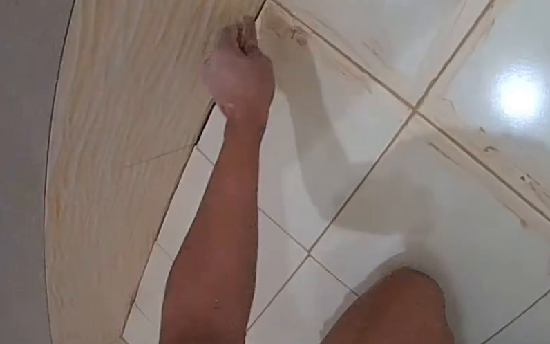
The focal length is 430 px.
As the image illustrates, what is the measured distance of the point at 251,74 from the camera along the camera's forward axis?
1.504 ft

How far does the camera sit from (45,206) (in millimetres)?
549

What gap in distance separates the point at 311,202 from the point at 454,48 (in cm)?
31.2

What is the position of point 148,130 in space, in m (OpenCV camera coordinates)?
(-0.191, -0.056, 0.617)

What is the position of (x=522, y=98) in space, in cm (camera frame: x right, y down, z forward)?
(28.1, -7.9, 42.4)

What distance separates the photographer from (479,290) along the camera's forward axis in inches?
20.90

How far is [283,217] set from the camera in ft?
2.266

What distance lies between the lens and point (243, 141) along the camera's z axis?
0.451 meters

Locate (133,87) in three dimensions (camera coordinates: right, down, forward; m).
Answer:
(-0.184, -0.100, 0.517)

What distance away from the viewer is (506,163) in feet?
1.500

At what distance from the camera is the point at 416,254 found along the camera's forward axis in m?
0.573

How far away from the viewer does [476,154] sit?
47.6cm

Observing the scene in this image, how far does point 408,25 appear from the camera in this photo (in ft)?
1.560
